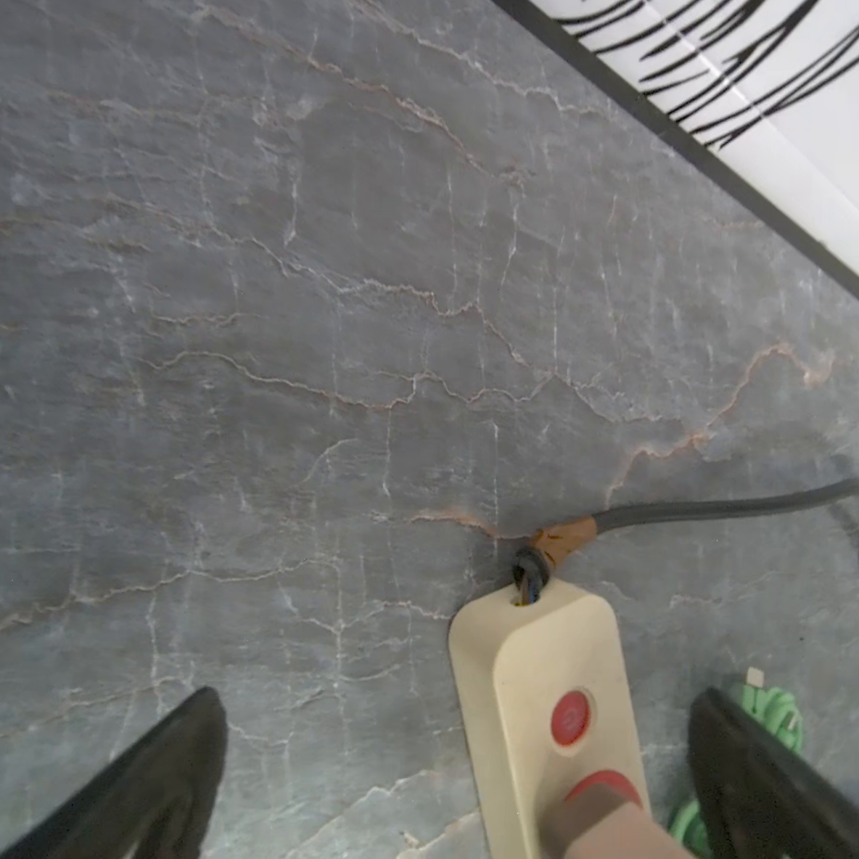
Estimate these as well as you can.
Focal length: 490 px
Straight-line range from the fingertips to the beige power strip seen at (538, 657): 2 inches.
